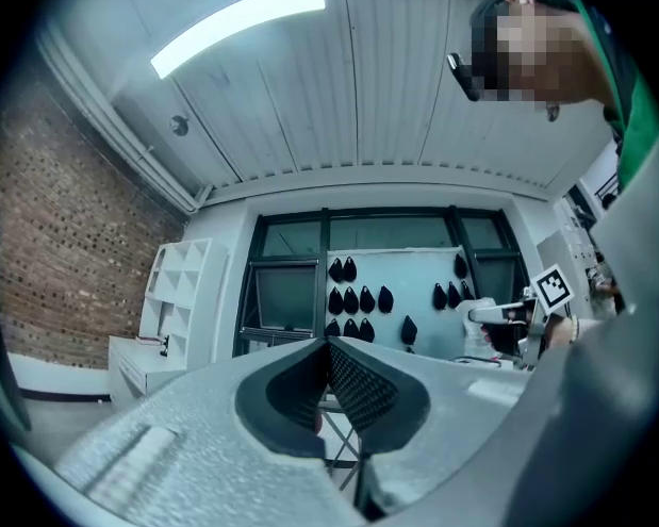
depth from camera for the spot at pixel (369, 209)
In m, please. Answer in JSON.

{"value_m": 1.97}

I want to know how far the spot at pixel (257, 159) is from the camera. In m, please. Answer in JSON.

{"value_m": 1.59}

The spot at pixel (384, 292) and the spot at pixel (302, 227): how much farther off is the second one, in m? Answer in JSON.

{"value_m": 0.63}

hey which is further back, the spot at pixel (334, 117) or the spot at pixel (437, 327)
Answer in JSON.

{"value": "spot at pixel (437, 327)"}

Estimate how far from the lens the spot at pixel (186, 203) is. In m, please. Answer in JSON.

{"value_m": 1.65}

